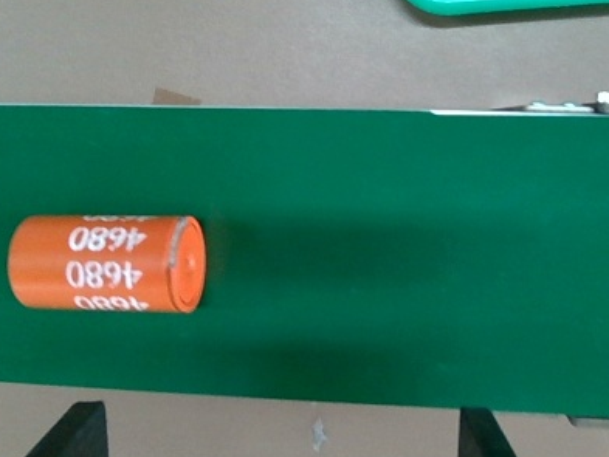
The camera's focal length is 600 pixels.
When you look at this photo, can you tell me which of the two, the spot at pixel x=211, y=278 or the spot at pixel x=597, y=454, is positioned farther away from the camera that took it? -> the spot at pixel x=597, y=454
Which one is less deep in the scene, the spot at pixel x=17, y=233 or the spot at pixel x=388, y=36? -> the spot at pixel x=17, y=233
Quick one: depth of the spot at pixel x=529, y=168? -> 27.7 centimetres
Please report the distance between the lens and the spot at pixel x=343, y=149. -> 28.6 centimetres
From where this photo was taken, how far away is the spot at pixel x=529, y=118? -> 27.3 centimetres
